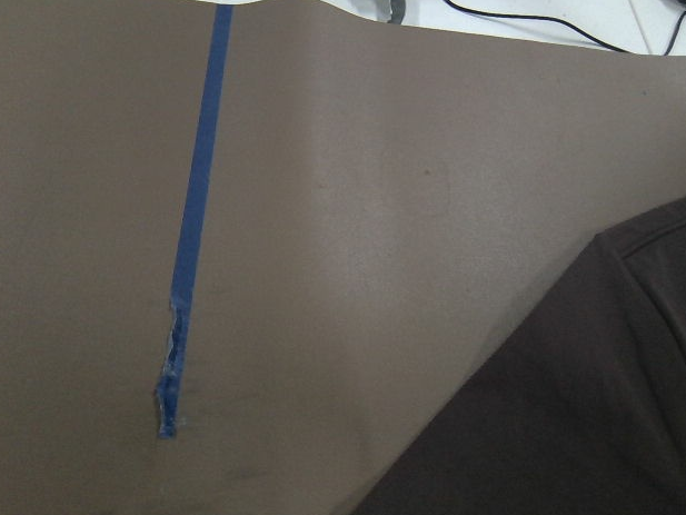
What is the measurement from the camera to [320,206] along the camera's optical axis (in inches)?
10.53

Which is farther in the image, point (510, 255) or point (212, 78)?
point (212, 78)

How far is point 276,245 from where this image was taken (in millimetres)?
254

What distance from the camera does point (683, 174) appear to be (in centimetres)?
31.3

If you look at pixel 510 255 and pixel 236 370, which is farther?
pixel 510 255

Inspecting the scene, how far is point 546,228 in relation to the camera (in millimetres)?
281

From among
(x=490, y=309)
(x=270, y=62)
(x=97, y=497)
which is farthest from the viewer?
(x=270, y=62)

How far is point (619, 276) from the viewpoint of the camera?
270 mm

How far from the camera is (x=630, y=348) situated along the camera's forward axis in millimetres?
254

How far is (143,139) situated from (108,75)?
0.050 meters

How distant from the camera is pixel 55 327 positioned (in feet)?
0.729

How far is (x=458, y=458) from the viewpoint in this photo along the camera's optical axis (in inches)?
8.66

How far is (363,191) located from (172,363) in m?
0.127

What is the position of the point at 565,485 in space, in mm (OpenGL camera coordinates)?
(95, -98, -221)

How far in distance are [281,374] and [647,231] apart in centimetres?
21.7

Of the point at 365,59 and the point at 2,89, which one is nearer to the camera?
the point at 2,89

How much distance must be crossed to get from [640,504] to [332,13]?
31.5 centimetres

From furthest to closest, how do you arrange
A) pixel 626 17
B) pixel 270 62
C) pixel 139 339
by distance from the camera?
1. pixel 626 17
2. pixel 270 62
3. pixel 139 339

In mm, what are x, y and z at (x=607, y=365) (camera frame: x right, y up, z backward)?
(128, -52, -249)

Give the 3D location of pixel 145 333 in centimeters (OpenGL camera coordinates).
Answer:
(-8.6, -3.3, -22.6)

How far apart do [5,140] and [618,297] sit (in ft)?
1.056

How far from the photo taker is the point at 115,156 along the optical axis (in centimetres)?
26.4

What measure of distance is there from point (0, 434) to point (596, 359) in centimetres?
26.1
